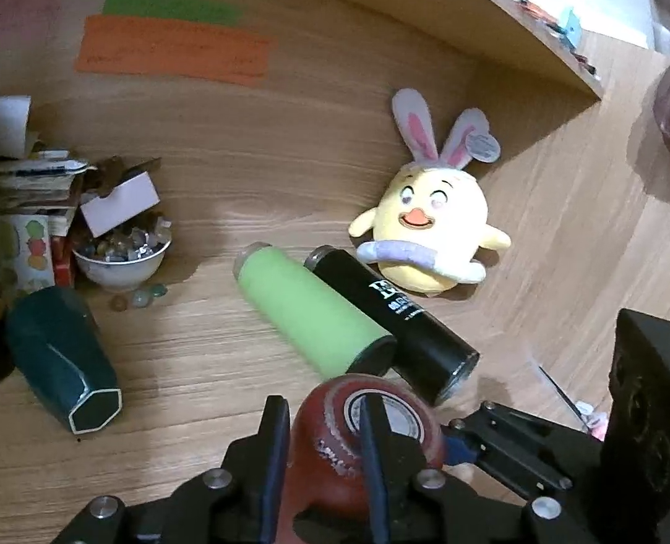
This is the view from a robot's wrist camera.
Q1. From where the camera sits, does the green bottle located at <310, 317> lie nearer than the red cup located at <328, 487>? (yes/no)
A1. no

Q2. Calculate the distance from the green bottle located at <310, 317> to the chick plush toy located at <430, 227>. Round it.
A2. 22 centimetres

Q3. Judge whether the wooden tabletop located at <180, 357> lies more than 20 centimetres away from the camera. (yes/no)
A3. yes

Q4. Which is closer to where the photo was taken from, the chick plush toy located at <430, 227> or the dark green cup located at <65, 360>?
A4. the dark green cup

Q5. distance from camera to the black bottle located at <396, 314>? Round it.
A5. 35 centimetres

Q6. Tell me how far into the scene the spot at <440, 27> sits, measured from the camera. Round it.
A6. 37 centimetres

